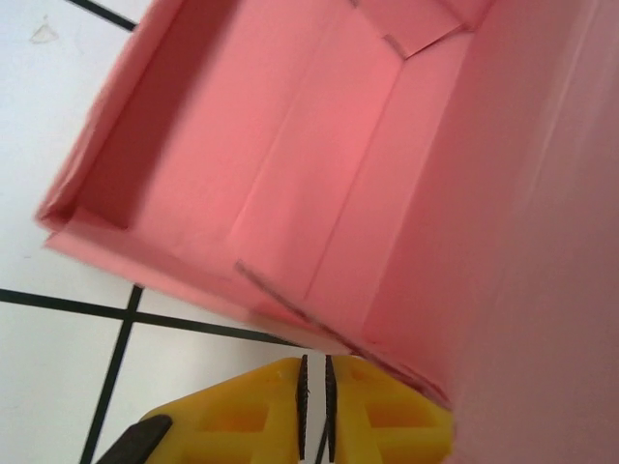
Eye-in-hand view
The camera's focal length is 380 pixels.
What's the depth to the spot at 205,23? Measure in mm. 145 mm
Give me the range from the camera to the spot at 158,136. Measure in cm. 13.9 cm
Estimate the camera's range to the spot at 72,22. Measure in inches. 4.9 in
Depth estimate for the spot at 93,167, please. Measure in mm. 129 mm
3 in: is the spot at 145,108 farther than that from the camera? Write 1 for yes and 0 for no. 1
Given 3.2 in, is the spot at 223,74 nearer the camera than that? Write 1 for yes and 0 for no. 0
